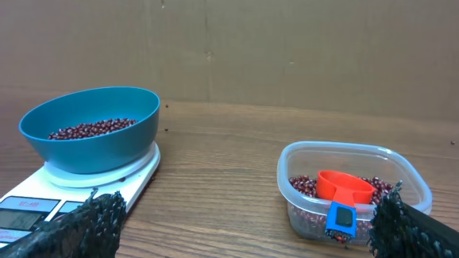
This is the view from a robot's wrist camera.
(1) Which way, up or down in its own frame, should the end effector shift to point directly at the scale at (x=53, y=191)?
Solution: down
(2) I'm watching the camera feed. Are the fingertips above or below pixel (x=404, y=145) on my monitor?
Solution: below
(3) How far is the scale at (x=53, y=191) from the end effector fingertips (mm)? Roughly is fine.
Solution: 336 mm
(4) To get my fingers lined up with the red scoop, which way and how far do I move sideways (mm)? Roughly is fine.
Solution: right 92 mm
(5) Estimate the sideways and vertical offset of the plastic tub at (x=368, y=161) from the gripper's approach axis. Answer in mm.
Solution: right 151 mm and down 126 mm
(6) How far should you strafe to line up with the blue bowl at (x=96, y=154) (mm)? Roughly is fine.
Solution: left 183 mm
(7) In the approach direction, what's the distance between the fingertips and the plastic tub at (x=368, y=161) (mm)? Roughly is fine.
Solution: 211 mm
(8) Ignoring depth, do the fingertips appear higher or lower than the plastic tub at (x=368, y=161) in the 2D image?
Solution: lower
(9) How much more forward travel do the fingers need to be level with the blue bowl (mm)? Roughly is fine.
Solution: 179 mm
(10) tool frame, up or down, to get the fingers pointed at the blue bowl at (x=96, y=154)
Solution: down
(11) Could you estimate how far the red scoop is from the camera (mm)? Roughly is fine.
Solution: 260 mm
